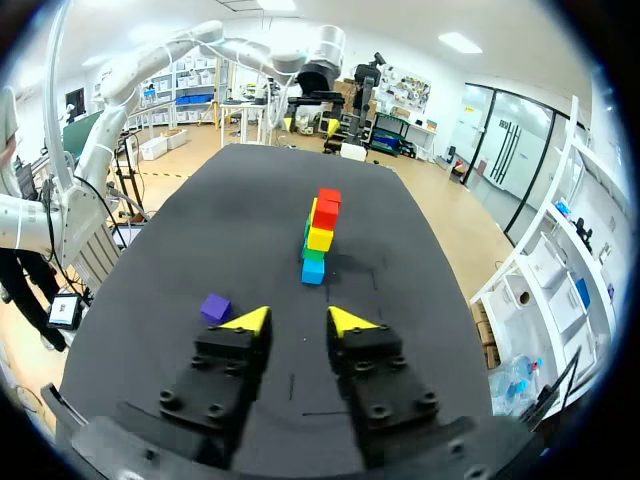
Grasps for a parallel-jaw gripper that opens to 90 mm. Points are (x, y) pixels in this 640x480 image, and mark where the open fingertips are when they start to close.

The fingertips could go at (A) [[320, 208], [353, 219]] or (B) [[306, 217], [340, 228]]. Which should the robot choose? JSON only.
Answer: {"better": "B", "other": "finger_hits_object"}

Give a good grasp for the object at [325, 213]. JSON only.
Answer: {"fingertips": [[306, 214], [342, 223]]}

